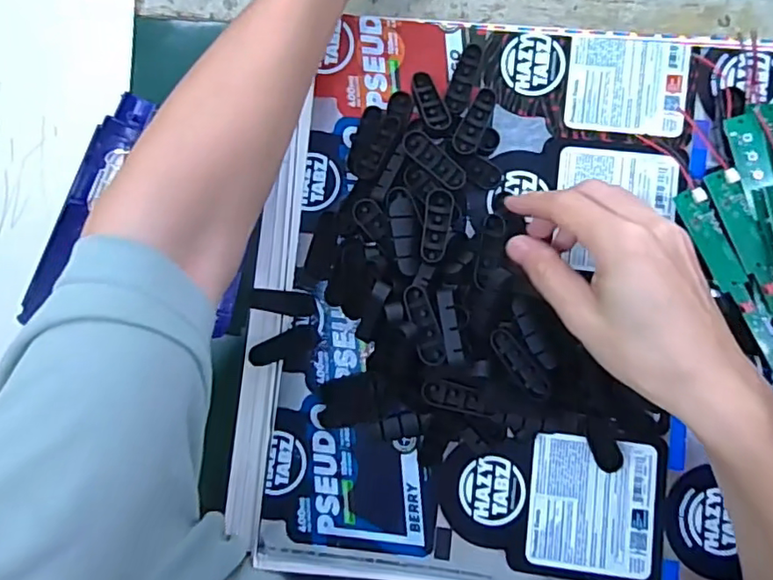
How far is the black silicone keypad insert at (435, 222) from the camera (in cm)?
36.3
